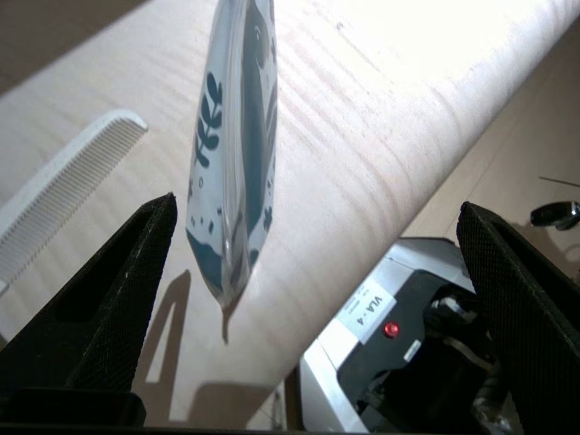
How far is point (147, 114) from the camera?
0.21 metres

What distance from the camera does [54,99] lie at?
0.21 metres

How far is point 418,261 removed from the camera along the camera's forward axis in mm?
742

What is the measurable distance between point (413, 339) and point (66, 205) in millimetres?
637

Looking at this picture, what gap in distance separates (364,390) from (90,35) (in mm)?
630

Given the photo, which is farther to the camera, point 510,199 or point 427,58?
point 510,199

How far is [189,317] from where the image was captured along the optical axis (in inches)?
6.98

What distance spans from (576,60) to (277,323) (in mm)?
1563

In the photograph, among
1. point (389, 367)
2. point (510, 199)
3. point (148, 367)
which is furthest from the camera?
point (510, 199)

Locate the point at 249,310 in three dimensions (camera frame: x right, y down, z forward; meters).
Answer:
(-0.019, 0.044, 0.183)

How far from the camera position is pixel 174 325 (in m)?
0.18

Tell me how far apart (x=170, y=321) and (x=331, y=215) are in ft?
0.31

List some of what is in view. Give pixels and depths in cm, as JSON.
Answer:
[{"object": "comb", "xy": [19, 211], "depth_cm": 18.4}]

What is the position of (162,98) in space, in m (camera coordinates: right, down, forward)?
(-0.070, -0.066, 0.216)

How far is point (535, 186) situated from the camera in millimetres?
1129

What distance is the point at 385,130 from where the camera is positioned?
0.23 metres

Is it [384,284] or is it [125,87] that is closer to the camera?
[125,87]

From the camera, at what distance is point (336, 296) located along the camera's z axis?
0.20 meters
